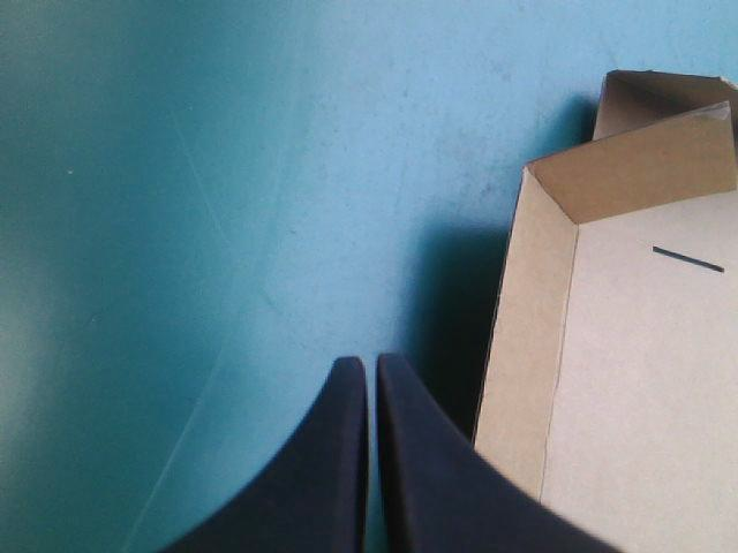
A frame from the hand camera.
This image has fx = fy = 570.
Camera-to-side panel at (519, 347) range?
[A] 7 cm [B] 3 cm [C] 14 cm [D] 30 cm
D
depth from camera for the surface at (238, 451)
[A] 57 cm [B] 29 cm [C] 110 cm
B
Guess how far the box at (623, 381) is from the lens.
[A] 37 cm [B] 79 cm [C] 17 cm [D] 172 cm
A
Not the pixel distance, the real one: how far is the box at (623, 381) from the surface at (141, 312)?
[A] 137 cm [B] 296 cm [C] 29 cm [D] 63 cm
C
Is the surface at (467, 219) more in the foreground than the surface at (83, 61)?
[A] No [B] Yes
A
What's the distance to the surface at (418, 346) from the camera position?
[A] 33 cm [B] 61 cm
A
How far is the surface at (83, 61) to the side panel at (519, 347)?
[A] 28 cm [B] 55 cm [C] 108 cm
A
